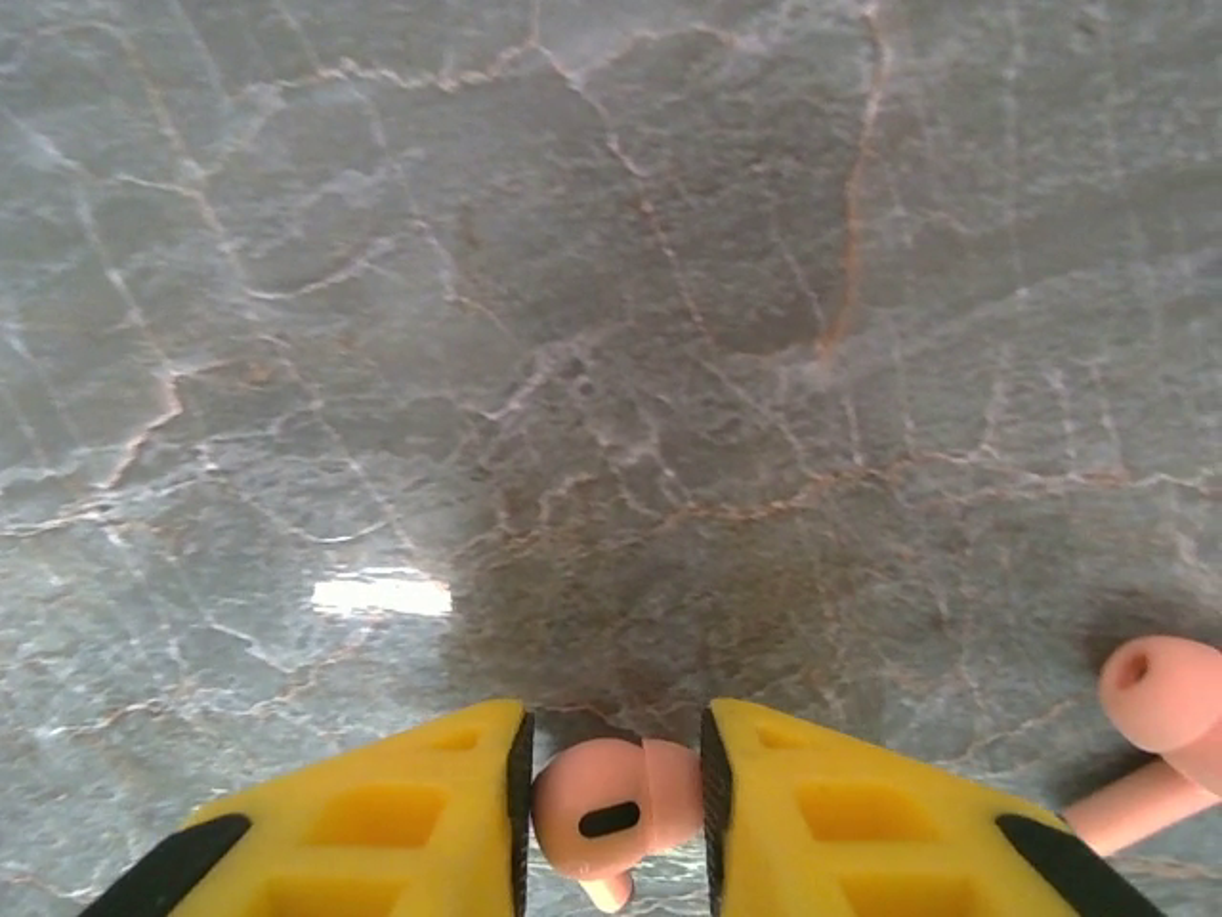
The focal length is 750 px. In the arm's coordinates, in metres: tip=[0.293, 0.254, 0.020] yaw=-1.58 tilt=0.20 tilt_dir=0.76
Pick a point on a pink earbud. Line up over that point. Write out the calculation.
Pink earbud: at (1159, 682)
Spot straight below the gripper: (621, 733)
Gap right in the image ≈ 0.059 m
Gap up in the image ≈ 0.014 m
Image right, in the arm's axes = (cos(yaw), sin(yaw)) = (cos(-1.58), sin(-1.58)) = (-0.009, -1.000)
Image up, in the arm's axes = (-sin(yaw), cos(yaw)) = (1.000, -0.009)
Move = gap right × image right + gap up × image up = 0.059 × (-0.009, -1.000) + 0.014 × (1.000, -0.009) = (0.013, -0.059) m
Target = tip + move = (0.293, 0.254) + (0.013, -0.059) = (0.306, 0.195) m
Distance to move = √(0.013² + (-0.059)²) = 0.060 m
Lined up before the move (within 0.02 m)? 0.060 ≥ 0.02, so no
